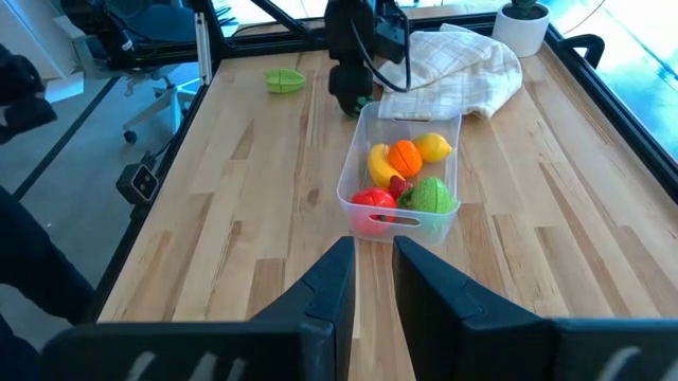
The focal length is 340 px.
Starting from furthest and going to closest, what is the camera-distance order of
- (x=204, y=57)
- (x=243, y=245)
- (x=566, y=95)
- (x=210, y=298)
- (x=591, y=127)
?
(x=204, y=57), (x=566, y=95), (x=591, y=127), (x=243, y=245), (x=210, y=298)

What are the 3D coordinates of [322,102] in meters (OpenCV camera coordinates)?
(-0.042, -0.169, 0.648)

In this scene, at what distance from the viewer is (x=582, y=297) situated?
363 millimetres

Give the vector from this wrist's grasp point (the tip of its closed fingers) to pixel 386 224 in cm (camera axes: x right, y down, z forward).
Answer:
(3.8, 2.0, 29.4)

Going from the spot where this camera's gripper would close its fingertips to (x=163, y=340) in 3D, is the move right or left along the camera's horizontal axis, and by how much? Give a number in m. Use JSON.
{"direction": "left", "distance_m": 0.029}

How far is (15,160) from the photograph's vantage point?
212.2 cm

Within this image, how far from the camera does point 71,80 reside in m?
2.752

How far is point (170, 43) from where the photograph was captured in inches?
32.36

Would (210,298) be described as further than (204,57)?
No

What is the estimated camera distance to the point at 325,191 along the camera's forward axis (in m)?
0.501

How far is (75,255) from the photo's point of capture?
1.585m

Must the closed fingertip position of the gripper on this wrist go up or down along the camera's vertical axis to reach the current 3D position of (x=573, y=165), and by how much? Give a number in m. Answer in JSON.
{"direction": "up", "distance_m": 0.056}

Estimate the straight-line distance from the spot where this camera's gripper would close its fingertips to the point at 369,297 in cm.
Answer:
29.7

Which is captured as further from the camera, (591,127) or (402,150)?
(591,127)

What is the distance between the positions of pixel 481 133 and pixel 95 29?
0.846 meters

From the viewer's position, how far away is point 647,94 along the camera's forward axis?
0.589 metres

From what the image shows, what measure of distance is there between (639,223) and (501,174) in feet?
0.550

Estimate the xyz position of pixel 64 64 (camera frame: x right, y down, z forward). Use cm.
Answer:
(-234.5, -106.7, 282.8)

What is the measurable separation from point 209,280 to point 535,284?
1.255 ft

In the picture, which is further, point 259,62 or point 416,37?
point 259,62

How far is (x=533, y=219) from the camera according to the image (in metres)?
0.433

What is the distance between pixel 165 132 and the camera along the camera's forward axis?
2.148 m

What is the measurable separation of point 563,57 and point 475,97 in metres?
0.246

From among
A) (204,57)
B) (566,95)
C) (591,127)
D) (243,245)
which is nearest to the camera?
(243,245)

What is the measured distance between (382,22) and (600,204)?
37.5 centimetres

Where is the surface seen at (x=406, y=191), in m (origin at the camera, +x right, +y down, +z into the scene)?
(0.078, -0.001, 0.434)

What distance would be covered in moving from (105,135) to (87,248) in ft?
3.010
